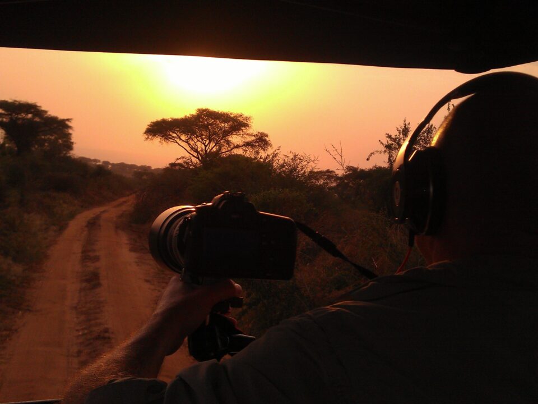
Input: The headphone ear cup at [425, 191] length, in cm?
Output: 9.6
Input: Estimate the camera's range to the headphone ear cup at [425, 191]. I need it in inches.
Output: 32.1
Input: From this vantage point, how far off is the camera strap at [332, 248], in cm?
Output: 94.7
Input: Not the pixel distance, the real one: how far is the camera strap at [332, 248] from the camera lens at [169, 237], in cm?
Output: 21.8
